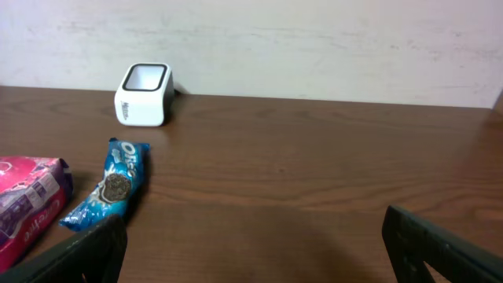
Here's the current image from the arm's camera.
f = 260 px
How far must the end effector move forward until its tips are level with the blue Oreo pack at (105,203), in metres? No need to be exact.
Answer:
roughly 0.15 metres
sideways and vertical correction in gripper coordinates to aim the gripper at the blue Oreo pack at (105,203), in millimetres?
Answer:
154 millimetres to the left and 102 millimetres down
